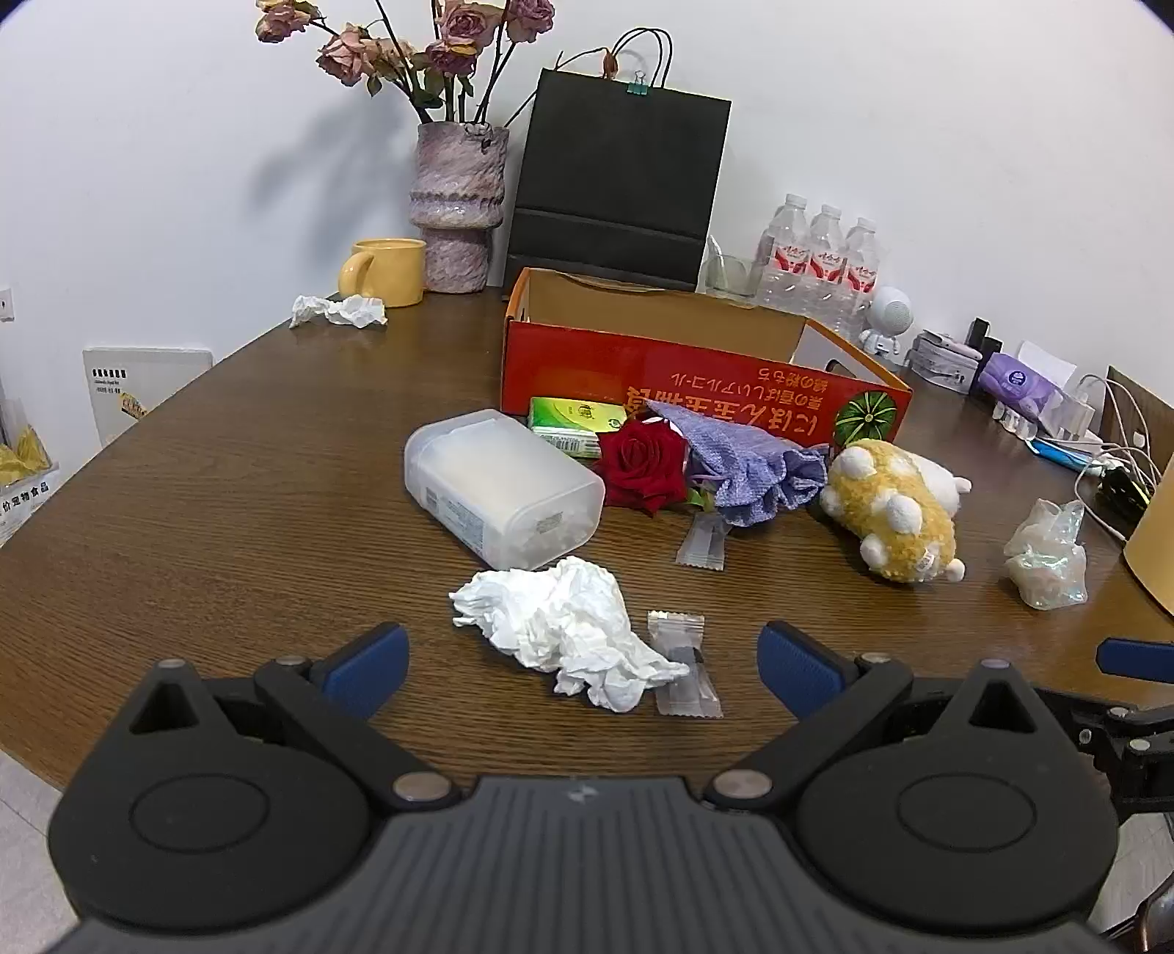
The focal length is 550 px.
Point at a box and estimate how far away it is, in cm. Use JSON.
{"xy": [660, 344], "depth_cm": 36.8}
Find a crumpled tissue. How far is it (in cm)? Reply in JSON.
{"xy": [569, 628], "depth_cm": 19.8}
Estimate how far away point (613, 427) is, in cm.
35.3
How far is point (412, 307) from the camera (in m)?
0.629
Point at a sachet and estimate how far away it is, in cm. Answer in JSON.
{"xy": [689, 656], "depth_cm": 21.1}
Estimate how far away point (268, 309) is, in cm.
81.4
